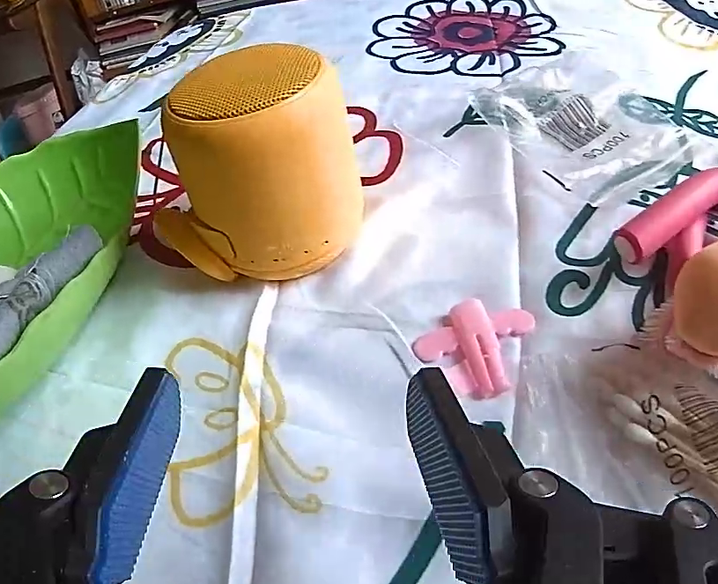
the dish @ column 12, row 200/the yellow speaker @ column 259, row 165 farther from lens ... dish
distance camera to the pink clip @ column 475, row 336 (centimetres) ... 18.8
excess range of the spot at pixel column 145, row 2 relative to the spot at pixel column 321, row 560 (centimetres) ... 143.7
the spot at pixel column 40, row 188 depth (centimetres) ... 29.4
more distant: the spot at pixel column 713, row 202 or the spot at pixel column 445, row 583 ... spot at pixel column 713, row 202
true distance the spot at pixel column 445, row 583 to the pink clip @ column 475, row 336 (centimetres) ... 8.5
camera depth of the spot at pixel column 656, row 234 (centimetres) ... 17.5
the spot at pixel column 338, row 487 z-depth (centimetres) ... 16.2
